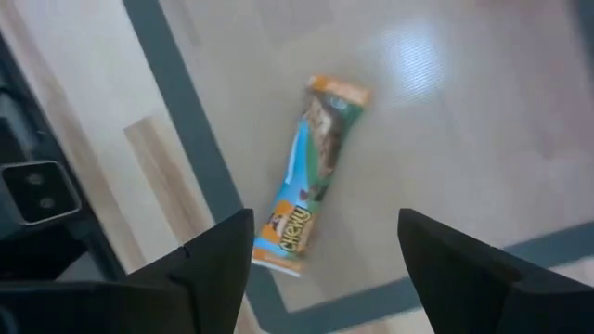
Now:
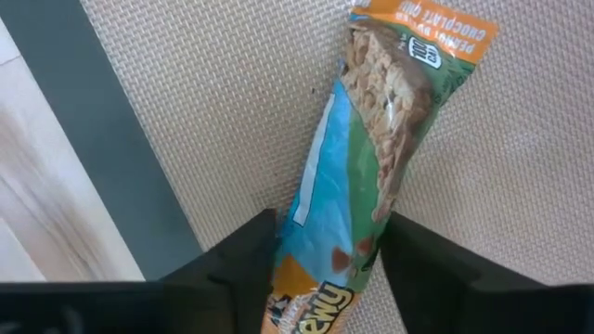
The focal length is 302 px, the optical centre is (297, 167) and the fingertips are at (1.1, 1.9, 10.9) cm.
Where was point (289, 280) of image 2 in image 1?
[281, 208]
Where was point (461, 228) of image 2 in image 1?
[362, 182]
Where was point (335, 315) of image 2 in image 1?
[303, 224]
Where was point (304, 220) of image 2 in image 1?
[290, 181]
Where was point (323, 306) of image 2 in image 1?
[296, 219]
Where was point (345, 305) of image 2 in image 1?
[308, 219]
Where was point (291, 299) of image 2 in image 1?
[282, 216]
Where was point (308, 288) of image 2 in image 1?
[289, 209]
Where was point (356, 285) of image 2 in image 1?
[311, 208]
